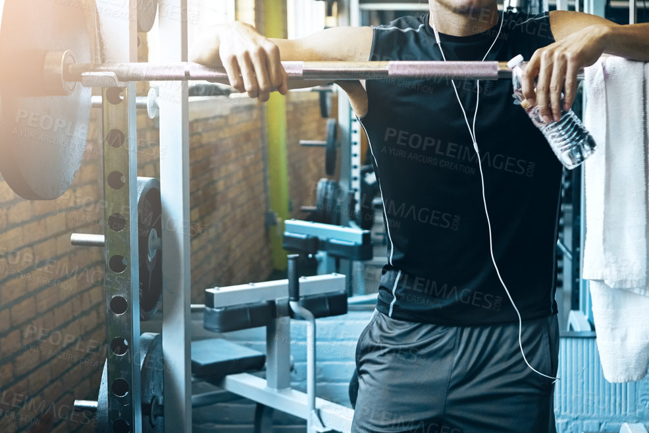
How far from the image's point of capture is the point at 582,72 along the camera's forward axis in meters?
1.32

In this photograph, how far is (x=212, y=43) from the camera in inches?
56.7

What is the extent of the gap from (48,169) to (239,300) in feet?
3.73

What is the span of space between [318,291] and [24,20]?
1449mm

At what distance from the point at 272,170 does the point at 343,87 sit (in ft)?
13.9

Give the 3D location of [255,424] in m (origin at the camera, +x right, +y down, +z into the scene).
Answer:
(-0.23, 0.71, 3.03)

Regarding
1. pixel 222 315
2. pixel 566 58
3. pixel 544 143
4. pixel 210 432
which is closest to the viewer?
pixel 566 58

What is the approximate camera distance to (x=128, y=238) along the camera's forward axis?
1.61m

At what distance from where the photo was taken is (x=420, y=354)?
1579 mm

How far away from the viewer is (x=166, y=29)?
173 centimetres

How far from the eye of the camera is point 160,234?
1815 millimetres

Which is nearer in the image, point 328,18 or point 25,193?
point 25,193

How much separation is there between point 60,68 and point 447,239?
716 millimetres

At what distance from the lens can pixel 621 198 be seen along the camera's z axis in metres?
1.33

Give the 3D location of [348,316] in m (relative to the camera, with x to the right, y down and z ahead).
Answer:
(0.09, 0.36, 3.24)

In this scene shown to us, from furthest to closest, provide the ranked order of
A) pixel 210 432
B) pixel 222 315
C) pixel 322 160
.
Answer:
1. pixel 322 160
2. pixel 210 432
3. pixel 222 315

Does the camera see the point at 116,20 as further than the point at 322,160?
No

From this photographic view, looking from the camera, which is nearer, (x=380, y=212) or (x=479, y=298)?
(x=479, y=298)

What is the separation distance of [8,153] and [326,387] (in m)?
1.90

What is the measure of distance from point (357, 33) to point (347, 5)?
3330 mm

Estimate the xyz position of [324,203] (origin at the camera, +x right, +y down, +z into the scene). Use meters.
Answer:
(0.00, -0.06, 3.82)

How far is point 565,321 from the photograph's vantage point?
12.1ft

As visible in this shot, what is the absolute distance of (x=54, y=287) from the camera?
2.58m
